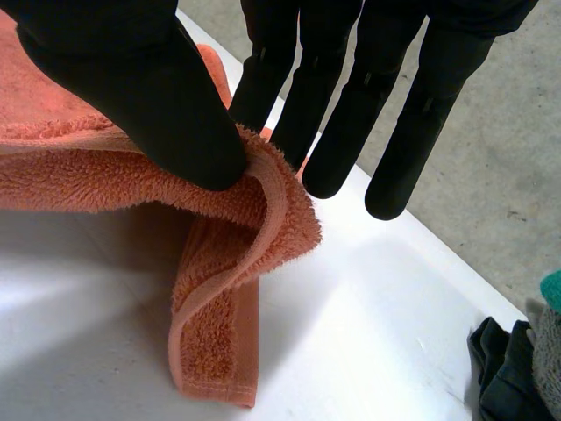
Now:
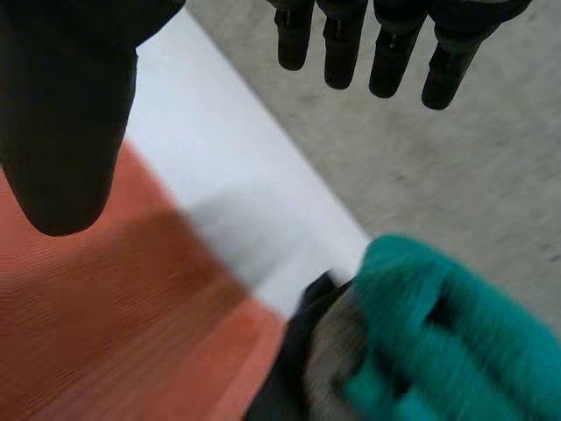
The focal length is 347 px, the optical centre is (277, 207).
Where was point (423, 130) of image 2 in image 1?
[530, 160]
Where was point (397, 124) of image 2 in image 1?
[499, 159]
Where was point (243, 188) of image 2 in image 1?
[376, 241]
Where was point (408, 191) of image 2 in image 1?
[523, 225]
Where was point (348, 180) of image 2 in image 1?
[452, 221]
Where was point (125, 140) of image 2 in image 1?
hidden
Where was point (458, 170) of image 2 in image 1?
out of view
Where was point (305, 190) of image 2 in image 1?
[418, 237]
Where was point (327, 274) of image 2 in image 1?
[490, 320]
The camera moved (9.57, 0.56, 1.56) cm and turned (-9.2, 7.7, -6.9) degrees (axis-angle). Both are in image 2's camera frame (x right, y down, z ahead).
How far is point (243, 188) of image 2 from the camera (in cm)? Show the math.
In image 1: (376, 241)
Lens distortion: small
Corrected for the turn = (376, 241) rotated by (9.2, -7.7, 6.9) degrees = (325, 194)
Shift in x = 325 - 243 = 82 px
Pixels from centre = 325 - 277 = 48 px
Depth = (focal length × move right - pixels from centre × move ahead) / shift = (347 × 9.57 - 48 × 1.56) / 82 = (3320.79 - 74.88) / 82 = 3245.91 / 82 = 39.6 cm
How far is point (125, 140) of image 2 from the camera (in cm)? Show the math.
In image 1: hidden, so can't triangulate
Depth ≈ 28.9 cm
